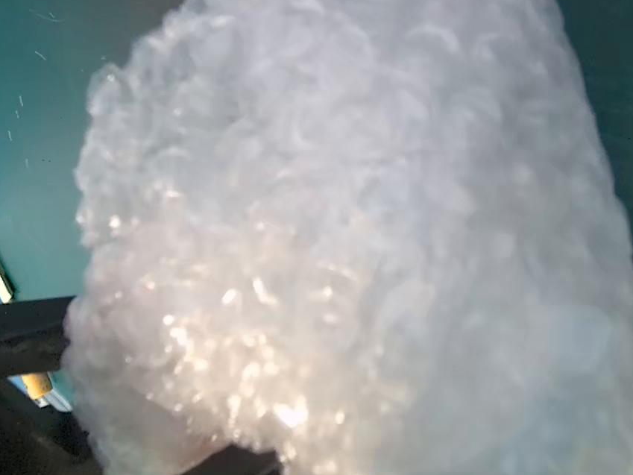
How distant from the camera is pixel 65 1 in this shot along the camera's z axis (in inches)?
9.11

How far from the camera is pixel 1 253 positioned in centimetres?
48.5

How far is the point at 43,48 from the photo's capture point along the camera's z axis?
0.26 m

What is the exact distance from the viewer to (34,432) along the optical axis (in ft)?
0.41

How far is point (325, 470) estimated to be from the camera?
6.7cm

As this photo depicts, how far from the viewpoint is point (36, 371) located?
11.6 centimetres

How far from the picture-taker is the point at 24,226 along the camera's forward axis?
1.312ft

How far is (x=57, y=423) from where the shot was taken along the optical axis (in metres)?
0.13
